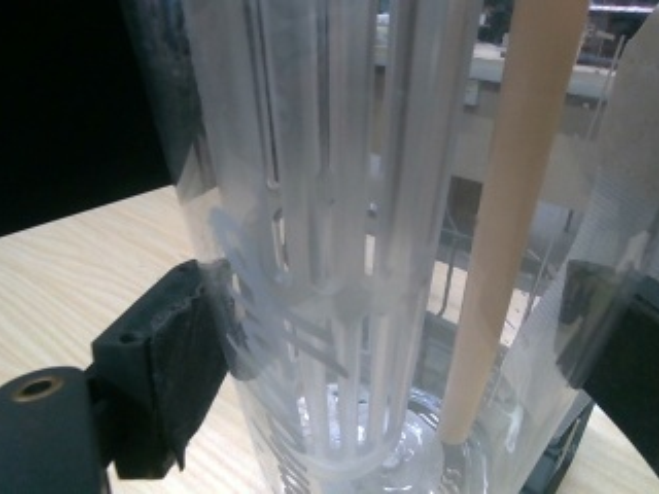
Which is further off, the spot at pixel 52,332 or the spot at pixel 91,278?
The spot at pixel 91,278

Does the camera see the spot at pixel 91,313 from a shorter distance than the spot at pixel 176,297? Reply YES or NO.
NO

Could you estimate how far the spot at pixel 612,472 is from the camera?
9.7 inches

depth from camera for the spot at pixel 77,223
19.5 inches

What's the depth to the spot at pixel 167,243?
18.2 inches

